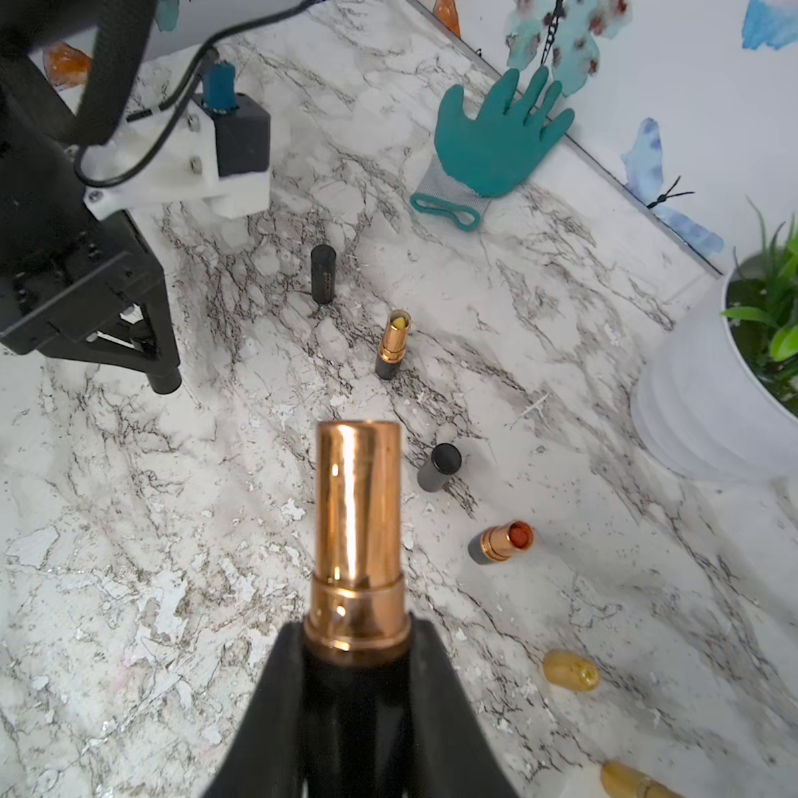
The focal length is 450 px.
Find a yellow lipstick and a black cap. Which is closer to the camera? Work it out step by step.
Yellow lipstick: pixel (395, 344), depth ≈ 30.5 cm
Black cap: pixel (324, 273), depth ≈ 34.1 cm
Compare the depths: 30.5 < 34.1
Closer: yellow lipstick
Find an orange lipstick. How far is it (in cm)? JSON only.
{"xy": [502, 542], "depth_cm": 25.3}
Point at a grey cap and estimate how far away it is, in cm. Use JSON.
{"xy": [441, 466], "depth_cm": 27.7}
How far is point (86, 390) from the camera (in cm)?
33.0
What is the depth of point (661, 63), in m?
0.407
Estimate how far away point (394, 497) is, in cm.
8.1
